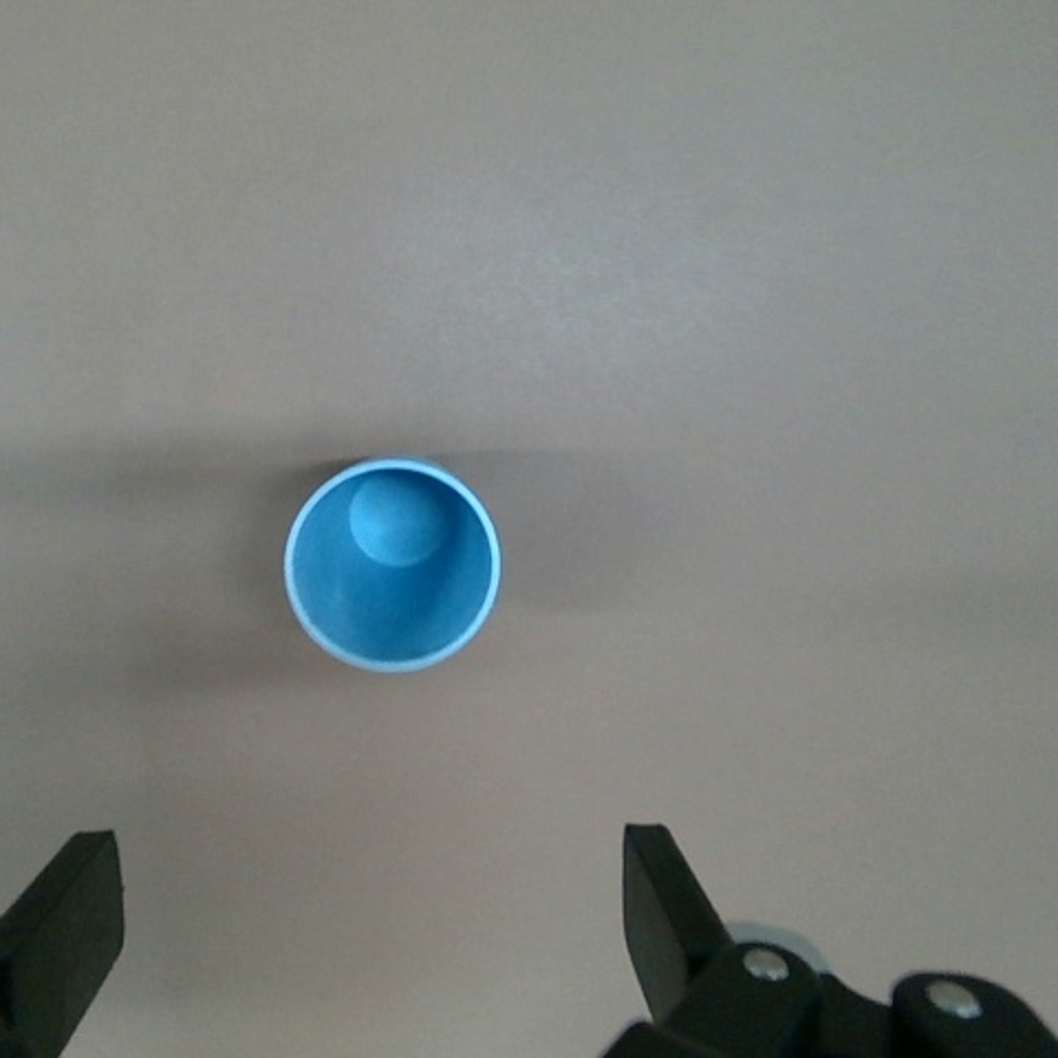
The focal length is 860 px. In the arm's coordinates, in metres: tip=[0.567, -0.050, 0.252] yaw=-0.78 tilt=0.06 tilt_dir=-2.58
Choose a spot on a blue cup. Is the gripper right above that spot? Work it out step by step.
Blue cup: at (391, 545)
Going straight down, the gripper lands at: (407, 570)
Gap right in the image ≈ -0.008 m
Gap up in the image ≈ 0.011 m
Image right, in the arm's axes = (cos(yaw), sin(yaw)) = (cos(-0.78), sin(-0.78)) = (0.711, -0.703)
Image up, in the arm's axes = (-sin(yaw), cos(yaw)) = (0.703, 0.711)
Move = gap right × image right + gap up × image up = -0.008 × (0.711, -0.703) + 0.011 × (0.703, 0.711) = (0.002, 0.013) m
Goal = tip + move = (0.567, -0.050) + (0.002, 0.013) = (0.569, -0.037) m
Distance to move = √(0.002² + 0.013²) = 0.013 m
Lined up (within 0.02 m)? 0.013 < 0.02, so yes
